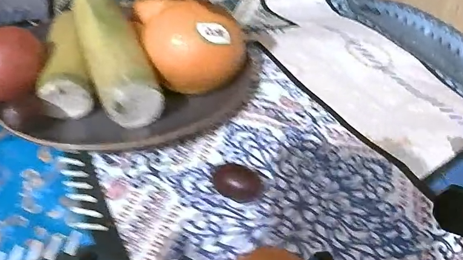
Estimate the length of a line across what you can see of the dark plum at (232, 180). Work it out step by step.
Physical span ≈ 2.8 cm
Opposite edges: (213, 172), (262, 193)
Apparent span = sqrt((262 - 213)^2 + (193 - 172)^2) = 53 px
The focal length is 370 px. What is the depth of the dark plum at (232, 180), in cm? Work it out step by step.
Depth = focal length * physical span / apparent span = 370 * 2.8 / 53 = 19.5 cm
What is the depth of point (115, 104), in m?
0.200
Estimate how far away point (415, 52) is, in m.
0.369
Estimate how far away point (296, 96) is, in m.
0.270
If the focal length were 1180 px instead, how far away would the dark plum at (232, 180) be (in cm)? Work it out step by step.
Depth = focal length * physical span / apparent span = 1180 * 2.8 / 53 = 62.3 cm
